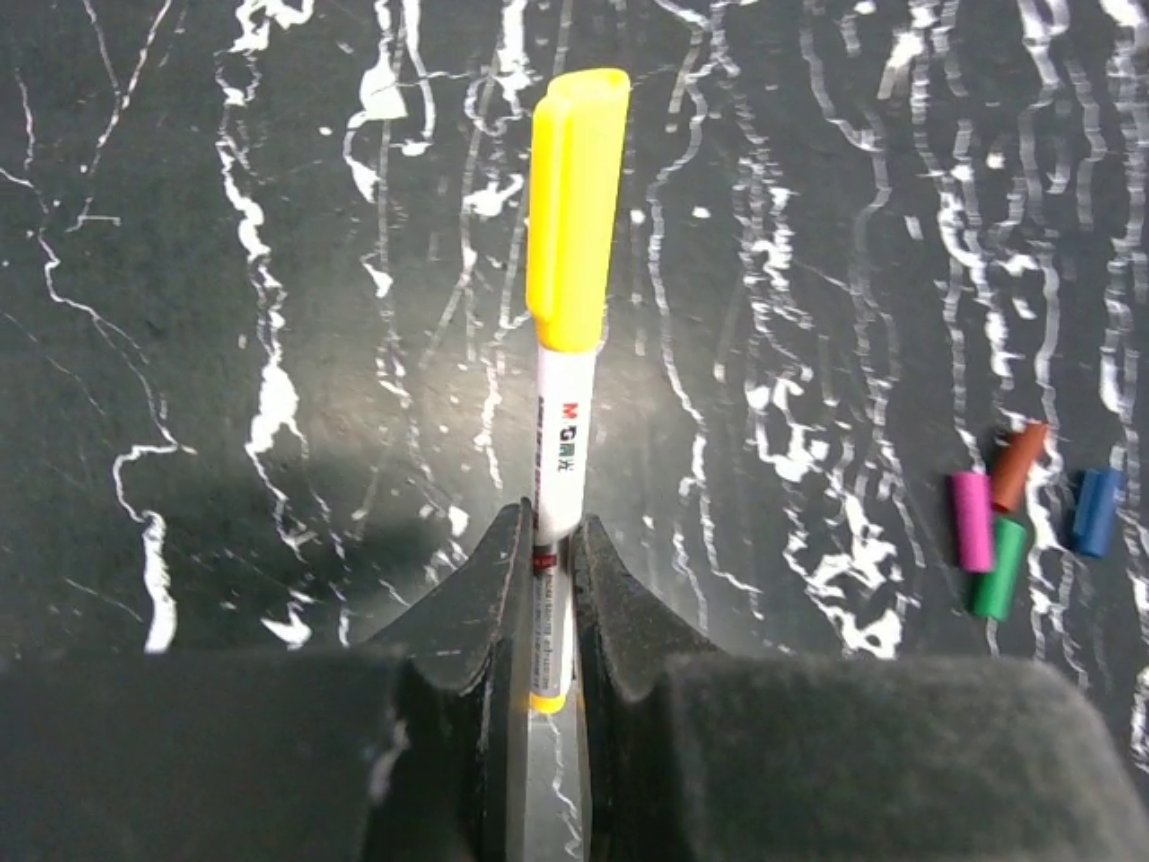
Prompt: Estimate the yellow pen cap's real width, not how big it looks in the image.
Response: 13 millimeters

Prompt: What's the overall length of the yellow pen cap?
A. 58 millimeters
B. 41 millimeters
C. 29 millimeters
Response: B.

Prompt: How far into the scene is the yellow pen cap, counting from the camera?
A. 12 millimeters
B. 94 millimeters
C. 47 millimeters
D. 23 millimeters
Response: B.

